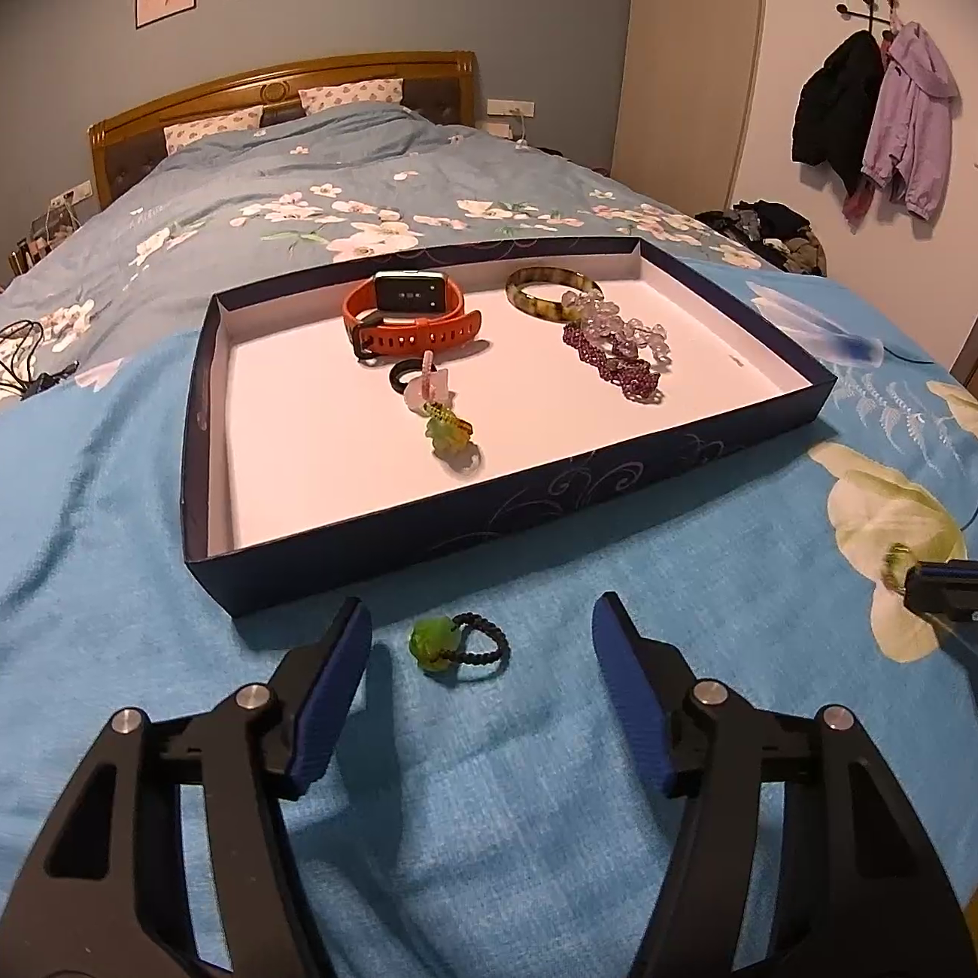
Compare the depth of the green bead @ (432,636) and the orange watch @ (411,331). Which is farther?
It's the orange watch.

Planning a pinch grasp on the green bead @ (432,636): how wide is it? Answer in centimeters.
My estimate is 1.4 centimeters.

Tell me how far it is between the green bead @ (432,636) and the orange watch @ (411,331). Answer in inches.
About 5.7 inches.

